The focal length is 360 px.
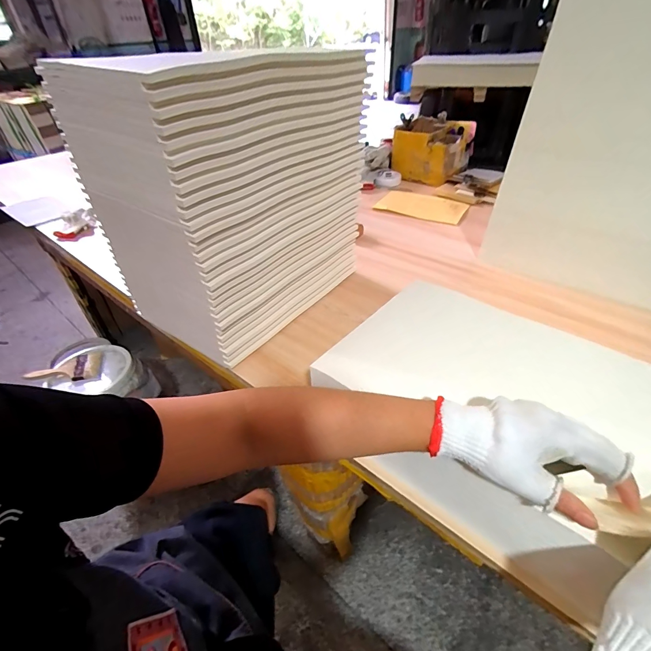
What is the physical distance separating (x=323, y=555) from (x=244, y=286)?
38.30 inches

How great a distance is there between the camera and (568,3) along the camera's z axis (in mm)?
523

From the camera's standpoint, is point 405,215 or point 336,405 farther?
point 405,215

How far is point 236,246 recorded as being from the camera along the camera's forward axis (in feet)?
1.59

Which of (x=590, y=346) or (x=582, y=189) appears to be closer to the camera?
(x=590, y=346)

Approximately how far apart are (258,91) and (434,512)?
1.742 ft

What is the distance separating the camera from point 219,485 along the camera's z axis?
1.30 metres

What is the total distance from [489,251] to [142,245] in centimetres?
71.4

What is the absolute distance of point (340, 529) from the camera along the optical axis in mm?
917

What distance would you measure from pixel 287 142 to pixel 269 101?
5.8 centimetres

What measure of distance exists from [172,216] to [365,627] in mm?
1120

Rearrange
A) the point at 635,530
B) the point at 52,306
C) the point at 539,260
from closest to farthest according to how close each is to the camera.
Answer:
the point at 635,530 < the point at 539,260 < the point at 52,306

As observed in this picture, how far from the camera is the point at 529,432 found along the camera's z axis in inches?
11.69

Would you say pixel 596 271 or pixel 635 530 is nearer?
pixel 635 530

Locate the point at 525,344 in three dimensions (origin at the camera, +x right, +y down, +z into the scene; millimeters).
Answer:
(265, 25, 472)

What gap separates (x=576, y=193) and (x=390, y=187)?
0.65 meters

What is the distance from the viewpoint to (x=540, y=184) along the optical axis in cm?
70.5

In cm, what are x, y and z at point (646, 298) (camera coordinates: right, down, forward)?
(59.3, -5.1, 65.9)

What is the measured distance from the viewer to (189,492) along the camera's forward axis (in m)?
1.28

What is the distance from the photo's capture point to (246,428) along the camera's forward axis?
1.087ft

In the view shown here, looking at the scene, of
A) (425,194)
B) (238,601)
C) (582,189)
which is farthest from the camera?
(425,194)

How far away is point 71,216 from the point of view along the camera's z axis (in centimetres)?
106.4

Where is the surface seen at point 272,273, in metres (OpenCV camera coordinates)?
(-0.085, -0.083, 0.572)
